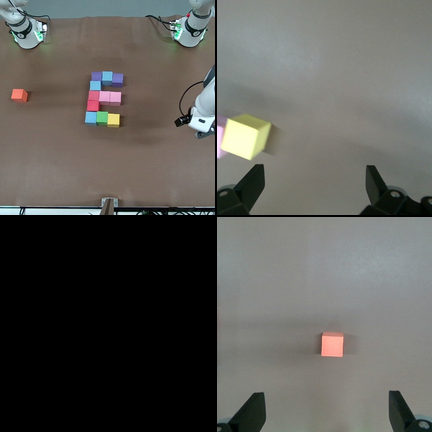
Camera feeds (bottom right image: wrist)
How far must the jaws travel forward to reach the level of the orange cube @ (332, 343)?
Approx. 43.8 centimeters.

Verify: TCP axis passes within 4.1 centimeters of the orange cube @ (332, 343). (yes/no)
no

